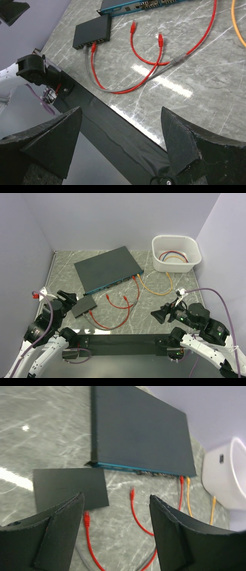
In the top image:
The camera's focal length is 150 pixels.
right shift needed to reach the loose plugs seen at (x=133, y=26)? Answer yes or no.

yes

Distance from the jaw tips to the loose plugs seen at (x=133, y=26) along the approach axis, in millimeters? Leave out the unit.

394

